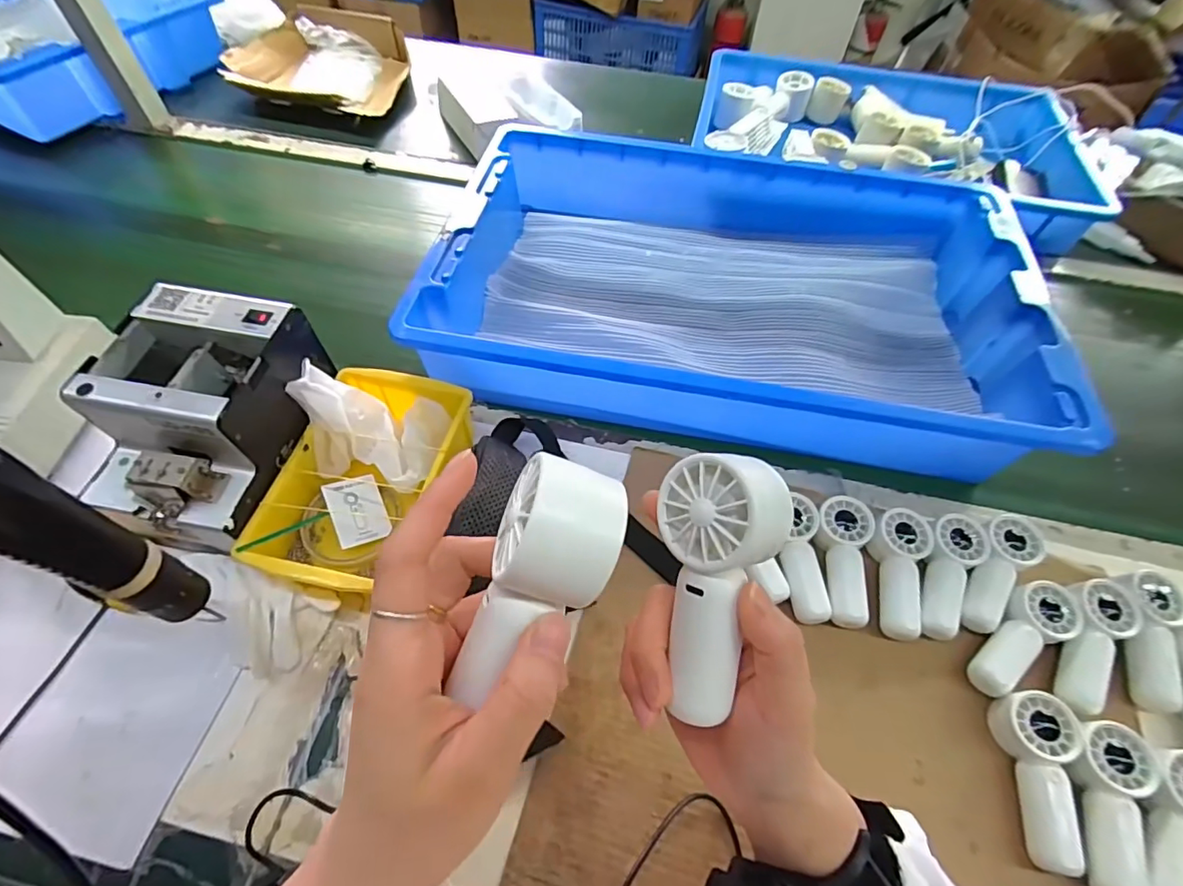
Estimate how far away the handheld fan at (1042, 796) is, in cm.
38.6
